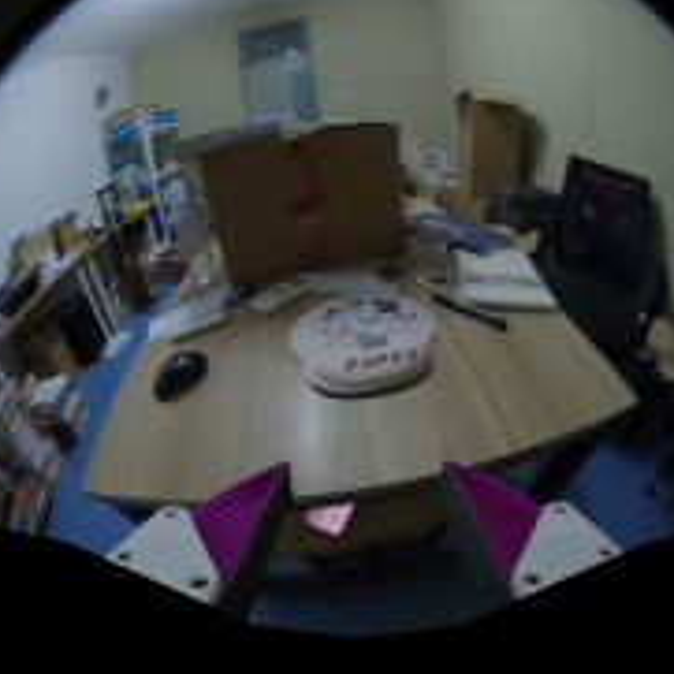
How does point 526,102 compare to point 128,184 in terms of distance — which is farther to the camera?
point 128,184

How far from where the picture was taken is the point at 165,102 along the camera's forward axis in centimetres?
288.0

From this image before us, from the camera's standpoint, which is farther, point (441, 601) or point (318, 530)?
point (441, 601)

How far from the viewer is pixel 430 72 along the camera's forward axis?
2.835 meters

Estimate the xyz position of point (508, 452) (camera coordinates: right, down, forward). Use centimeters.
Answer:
(18.2, 12.4, 29.9)

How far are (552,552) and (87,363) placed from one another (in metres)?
2.727

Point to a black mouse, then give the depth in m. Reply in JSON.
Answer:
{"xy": [180, 374], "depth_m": 0.462}

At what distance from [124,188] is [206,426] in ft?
11.794

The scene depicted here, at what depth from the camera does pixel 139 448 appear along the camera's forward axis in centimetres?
37.4

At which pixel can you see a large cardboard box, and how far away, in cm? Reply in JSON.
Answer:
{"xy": [299, 195], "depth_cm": 62.0}

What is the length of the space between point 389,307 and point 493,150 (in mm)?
2038

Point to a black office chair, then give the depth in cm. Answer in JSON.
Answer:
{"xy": [612, 255], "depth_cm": 96.7}

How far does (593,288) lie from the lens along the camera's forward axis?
3.302 ft

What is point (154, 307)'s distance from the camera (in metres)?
2.460

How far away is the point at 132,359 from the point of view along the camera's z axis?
1.869 m

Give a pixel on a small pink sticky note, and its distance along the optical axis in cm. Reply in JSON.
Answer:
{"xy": [329, 515], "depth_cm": 53.2}

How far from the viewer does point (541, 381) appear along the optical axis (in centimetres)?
36.9

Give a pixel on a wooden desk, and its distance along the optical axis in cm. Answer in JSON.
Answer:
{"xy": [463, 411], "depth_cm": 35.8}

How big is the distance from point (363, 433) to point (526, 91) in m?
2.641

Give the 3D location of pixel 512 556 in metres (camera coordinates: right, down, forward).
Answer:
(0.049, 0.063, 0.067)

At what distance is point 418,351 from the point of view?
0.422 metres

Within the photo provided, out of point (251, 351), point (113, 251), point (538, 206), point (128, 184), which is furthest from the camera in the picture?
point (128, 184)
